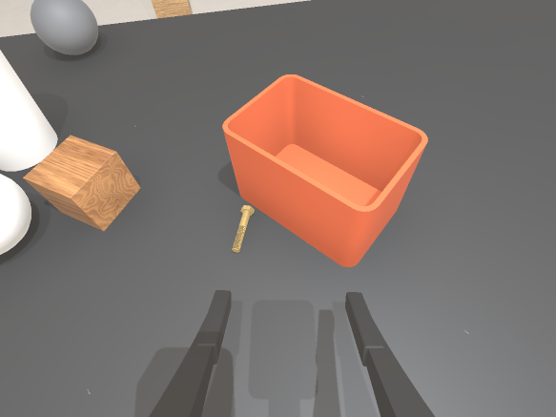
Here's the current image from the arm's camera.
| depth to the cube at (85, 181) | 193 millimetres |
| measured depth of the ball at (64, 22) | 301 millimetres |
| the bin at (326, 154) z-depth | 233 millimetres |
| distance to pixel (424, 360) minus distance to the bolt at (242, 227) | -42 millimetres |
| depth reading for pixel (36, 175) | 198 millimetres |
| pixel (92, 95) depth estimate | 303 millimetres |
